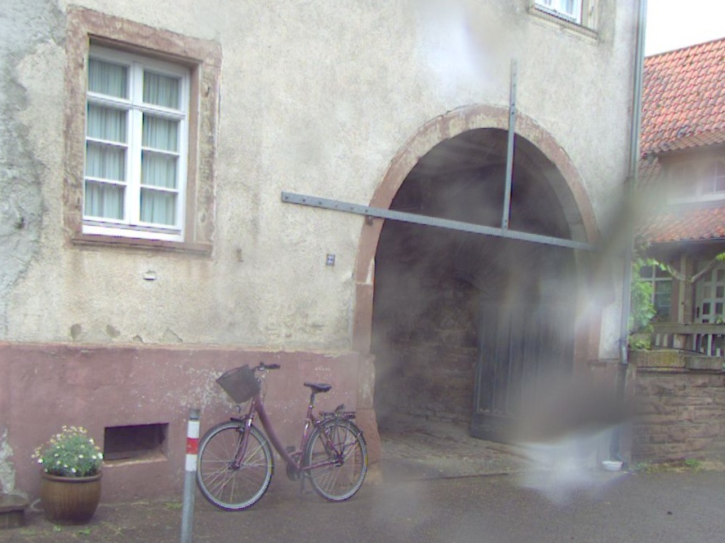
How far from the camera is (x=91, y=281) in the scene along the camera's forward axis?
6021mm

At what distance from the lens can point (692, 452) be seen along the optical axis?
11.7 metres

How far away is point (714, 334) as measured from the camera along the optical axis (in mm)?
18823

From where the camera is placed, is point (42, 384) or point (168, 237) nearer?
point (42, 384)

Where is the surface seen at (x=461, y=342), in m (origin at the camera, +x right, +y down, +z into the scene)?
(1.41, 1.01, 12.14)

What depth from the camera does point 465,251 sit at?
12012 millimetres

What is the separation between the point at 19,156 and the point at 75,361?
1522 millimetres

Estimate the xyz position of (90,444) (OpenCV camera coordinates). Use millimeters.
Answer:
(-1992, 1214, 5605)

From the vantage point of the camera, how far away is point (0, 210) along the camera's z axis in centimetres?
557

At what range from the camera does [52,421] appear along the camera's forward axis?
5.65 metres

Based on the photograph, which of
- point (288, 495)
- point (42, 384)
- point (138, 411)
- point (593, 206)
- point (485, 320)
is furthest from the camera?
point (485, 320)

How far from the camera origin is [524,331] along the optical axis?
1116cm

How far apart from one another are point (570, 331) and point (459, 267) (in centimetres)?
198

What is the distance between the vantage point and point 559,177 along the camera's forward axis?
1026cm

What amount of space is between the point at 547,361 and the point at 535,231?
74.8 inches

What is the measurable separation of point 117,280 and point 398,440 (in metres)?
5.23

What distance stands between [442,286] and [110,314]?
7.04 meters

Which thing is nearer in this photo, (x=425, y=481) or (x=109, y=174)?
(x=109, y=174)

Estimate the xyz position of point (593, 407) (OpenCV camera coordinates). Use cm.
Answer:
(283, 166, 1060)

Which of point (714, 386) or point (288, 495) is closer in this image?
point (288, 495)

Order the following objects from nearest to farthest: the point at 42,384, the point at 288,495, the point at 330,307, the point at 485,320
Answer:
the point at 42,384 < the point at 288,495 < the point at 330,307 < the point at 485,320

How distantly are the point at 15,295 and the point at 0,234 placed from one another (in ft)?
1.43

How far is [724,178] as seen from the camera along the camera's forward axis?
21.0 m
